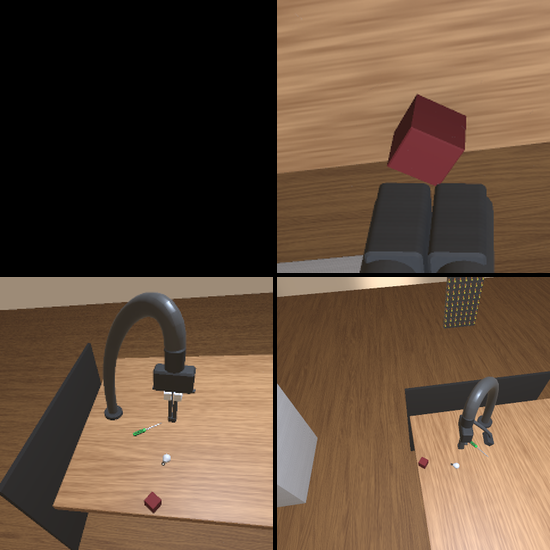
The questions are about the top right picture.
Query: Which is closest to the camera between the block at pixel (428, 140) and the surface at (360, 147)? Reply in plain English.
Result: Comparing the block at pixel (428, 140) and the surface at (360, 147), the smaller distance from the camera belongs to the block at pixel (428, 140).
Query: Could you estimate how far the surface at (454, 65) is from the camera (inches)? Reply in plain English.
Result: The surface at (454, 65) sits 15 in from the camera.
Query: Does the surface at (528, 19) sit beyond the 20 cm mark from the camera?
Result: Yes.
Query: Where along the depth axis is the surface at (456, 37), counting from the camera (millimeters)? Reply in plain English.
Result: The estimated depth of the surface at (456, 37) from the camera is 367 mm.
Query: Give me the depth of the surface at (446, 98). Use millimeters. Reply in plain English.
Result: From the viewpoint of this photo, the surface at (446, 98) is 399 mm away.
